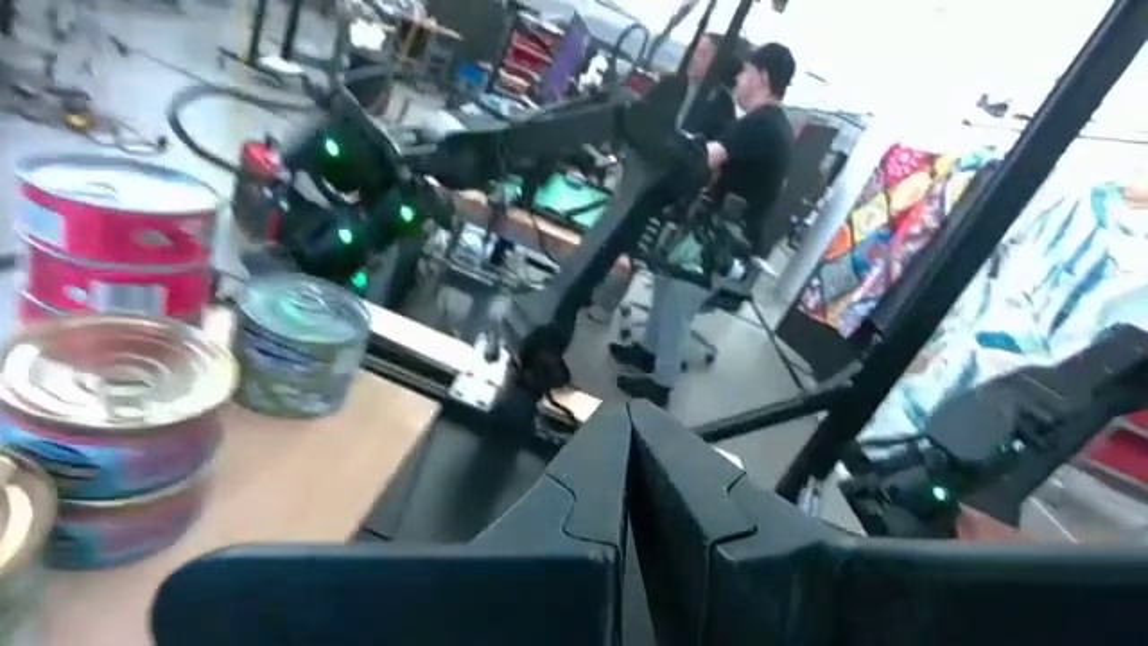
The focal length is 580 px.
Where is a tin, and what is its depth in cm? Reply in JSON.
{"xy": [305, 320], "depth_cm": 37.3}
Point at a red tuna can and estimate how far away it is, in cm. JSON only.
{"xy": [78, 286], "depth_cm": 28.9}
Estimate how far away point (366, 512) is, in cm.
34.5
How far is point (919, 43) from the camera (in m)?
4.296
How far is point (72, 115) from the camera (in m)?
3.028
